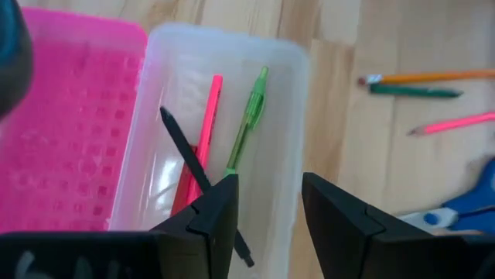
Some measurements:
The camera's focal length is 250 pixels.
**Question:** If the pink pen seen at (202, 132) switched sides relative to the gripper, would it end up on the camera's left?
**Answer:** no

**Question:** Swiping the black pen seen at (185, 152) away from the gripper: left or right, from the camera's view?
**Answer:** left

